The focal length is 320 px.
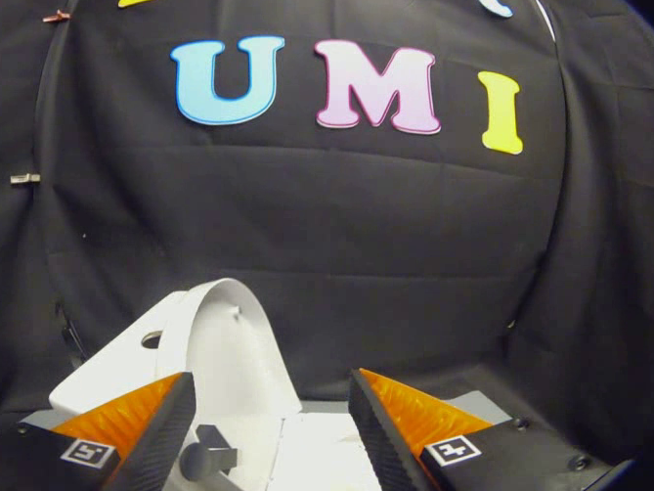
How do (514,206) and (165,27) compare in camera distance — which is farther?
(514,206)

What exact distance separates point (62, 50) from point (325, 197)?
43.26 inches

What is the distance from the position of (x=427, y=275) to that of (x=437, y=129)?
0.541 m

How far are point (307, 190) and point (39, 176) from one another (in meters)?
0.901

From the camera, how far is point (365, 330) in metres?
1.104

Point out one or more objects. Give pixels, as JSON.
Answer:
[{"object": "toilet", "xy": [318, 468]}, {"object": "cistern", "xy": [110, 362]}]

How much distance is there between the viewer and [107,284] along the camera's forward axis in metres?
0.936

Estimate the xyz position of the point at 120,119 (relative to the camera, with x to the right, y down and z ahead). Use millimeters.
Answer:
(-614, -447, 735)

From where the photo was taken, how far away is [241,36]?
706mm

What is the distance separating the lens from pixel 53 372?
2.478 ft

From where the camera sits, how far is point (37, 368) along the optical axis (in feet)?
2.245

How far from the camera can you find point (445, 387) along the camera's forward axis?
1300 millimetres

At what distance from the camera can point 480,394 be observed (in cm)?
126.9

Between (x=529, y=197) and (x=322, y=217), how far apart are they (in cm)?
76.2

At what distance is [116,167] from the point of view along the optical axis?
2.624 ft

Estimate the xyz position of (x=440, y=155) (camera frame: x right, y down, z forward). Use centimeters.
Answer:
(35.6, -31.0, 88.4)

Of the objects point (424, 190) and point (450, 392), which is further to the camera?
point (450, 392)

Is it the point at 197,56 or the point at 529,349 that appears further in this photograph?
the point at 529,349
